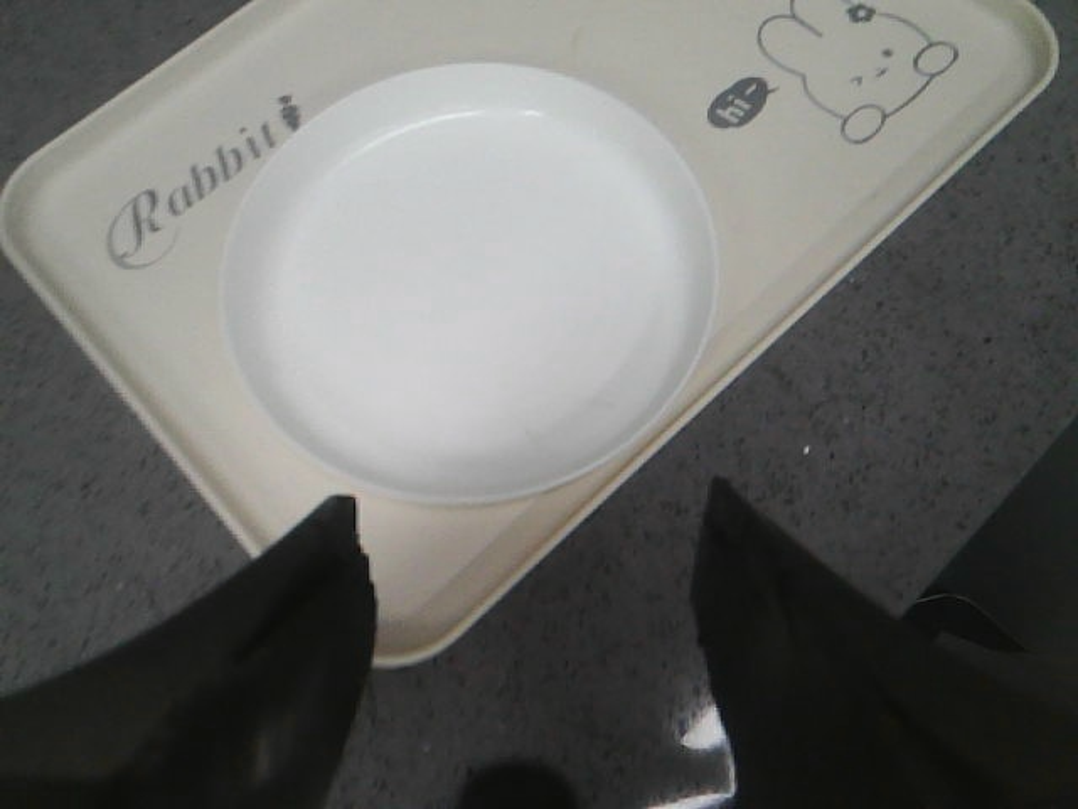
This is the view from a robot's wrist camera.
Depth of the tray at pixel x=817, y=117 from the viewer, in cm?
33.9 cm

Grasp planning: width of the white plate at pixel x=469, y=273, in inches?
7.1 in

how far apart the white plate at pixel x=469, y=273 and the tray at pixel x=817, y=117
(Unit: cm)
15.7 cm

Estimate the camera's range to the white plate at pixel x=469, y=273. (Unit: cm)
32.0 cm

